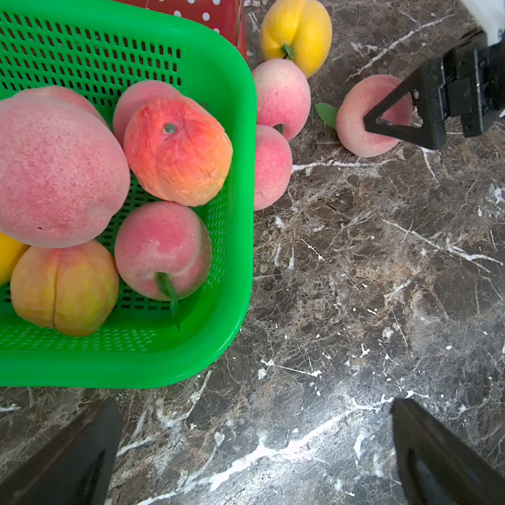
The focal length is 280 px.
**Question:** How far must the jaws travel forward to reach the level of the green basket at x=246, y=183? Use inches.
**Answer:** Approximately 5.8 in.

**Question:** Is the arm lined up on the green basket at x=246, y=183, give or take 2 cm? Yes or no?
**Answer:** No

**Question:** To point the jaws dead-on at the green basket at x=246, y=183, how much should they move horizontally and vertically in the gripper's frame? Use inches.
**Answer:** 0.2 in left, 1.4 in up.

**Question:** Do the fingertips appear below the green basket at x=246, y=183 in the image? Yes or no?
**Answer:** Yes.

